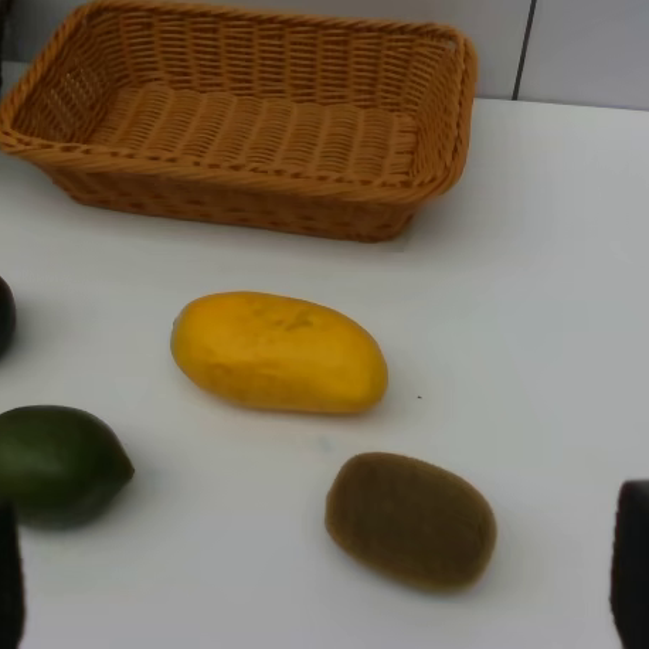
If y coordinates were measured upward from the bottom edge of the photo, which of the brown kiwi @ <401, 515> or the yellow mango @ <260, 350> would have the smaller y? Return JSON.

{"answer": "the brown kiwi"}

Holding which one near the lens would let the robot see less of the scene, the brown kiwi @ <401, 515> or the basket @ <313, 125>? Return JSON.

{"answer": "the basket"}

Which edge of the image, left or right, should be trimmed inward to remove the brown kiwi @ <401, 515> while keeping the yellow mango @ <260, 350>? Return JSON.

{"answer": "right"}

If this photo were rotated 90 degrees counterclockwise, would the yellow mango @ <260, 350> end up below or above the brown kiwi @ <401, 515>? Return JSON.

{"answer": "below"}

